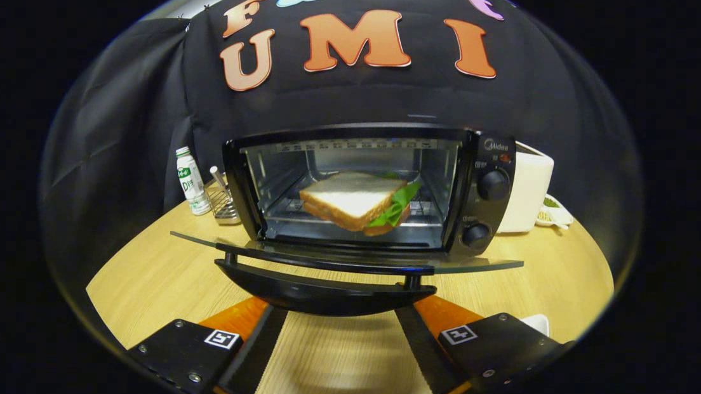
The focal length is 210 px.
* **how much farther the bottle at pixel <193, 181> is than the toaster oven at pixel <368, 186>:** 130 mm
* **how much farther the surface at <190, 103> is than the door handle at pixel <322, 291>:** 572 mm
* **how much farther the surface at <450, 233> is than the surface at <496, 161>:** 61 mm
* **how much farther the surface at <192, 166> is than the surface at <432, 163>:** 56 mm
